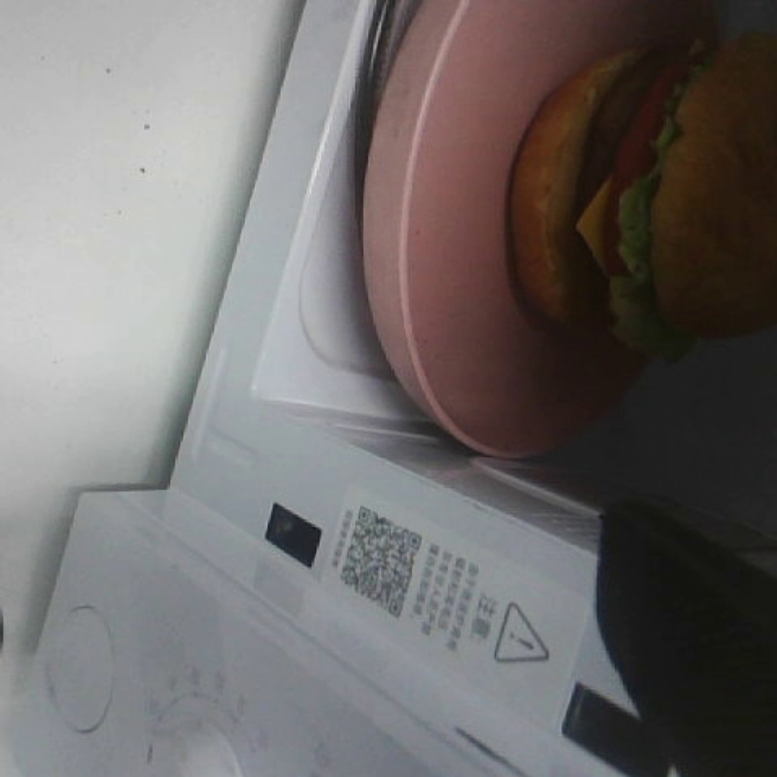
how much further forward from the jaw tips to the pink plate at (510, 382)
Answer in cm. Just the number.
20.9
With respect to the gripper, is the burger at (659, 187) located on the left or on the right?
right
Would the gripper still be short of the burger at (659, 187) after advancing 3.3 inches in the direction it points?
yes
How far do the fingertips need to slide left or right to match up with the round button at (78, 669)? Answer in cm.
left by 6.0
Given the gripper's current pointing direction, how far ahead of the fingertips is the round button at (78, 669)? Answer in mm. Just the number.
94
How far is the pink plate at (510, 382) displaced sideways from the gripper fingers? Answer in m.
right by 0.097
